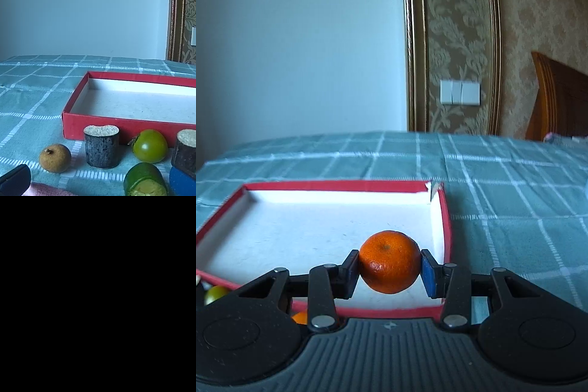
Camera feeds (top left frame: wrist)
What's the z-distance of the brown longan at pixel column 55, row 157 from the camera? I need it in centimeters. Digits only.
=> 17.9
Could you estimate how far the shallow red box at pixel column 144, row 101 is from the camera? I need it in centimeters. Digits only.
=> 35.3
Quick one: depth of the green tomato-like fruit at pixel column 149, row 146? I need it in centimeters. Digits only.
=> 19.6
